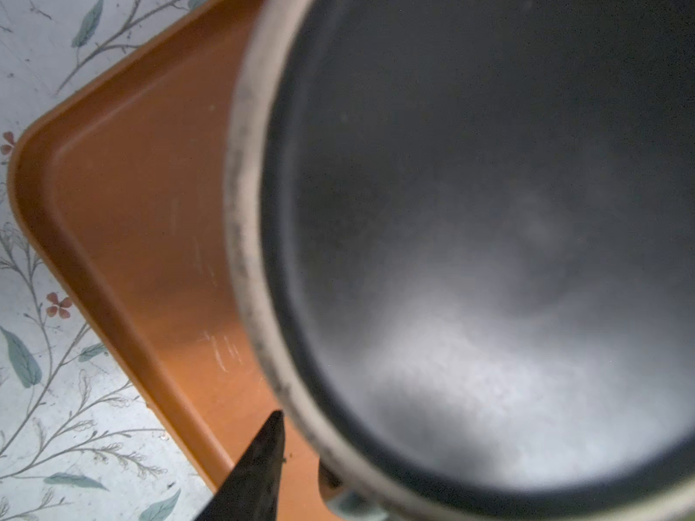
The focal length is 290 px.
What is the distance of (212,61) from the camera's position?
0.452ft

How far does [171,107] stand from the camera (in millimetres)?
140

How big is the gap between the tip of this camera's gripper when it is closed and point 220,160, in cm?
12.5

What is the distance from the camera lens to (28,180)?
136mm

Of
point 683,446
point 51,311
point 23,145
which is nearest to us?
point 683,446

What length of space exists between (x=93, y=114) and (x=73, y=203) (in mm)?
42

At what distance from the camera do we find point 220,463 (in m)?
0.164

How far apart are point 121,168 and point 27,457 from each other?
164 mm

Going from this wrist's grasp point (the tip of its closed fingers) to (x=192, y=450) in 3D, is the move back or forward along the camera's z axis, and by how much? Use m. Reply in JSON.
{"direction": "forward", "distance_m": 0.062}

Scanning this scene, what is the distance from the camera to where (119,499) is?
171mm

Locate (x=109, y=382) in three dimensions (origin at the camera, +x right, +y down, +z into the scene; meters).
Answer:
(-0.131, 0.063, 0.162)

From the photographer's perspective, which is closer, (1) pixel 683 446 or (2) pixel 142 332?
(1) pixel 683 446

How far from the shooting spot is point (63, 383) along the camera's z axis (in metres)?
0.161

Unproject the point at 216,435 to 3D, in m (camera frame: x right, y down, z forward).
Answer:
(-0.074, 0.092, 0.164)

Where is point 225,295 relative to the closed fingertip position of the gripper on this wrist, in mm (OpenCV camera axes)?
(-64, -34, 59)

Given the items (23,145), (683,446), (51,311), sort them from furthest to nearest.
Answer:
(51,311) → (23,145) → (683,446)

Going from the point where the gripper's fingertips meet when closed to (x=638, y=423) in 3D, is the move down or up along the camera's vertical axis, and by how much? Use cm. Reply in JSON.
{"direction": "up", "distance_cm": 2.5}

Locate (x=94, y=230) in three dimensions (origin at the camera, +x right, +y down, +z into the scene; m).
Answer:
(-0.126, -0.014, 0.147)

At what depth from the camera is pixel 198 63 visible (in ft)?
0.452

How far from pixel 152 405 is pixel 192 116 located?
135mm

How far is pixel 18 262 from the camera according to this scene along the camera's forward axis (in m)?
0.151

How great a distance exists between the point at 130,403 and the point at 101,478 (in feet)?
0.157

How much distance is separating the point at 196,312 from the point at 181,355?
2.4 centimetres

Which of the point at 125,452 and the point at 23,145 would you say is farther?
the point at 125,452

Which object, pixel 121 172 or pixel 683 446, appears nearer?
pixel 683 446

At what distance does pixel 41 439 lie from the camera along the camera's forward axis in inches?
6.48
